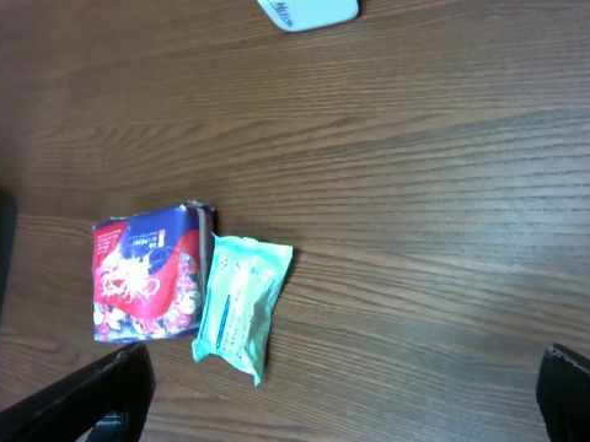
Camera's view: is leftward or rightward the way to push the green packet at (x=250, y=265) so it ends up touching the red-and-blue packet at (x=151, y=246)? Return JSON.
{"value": "leftward"}

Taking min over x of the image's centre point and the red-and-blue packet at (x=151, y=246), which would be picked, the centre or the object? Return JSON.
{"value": "the object"}

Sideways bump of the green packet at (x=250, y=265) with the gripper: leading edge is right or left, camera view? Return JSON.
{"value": "left"}

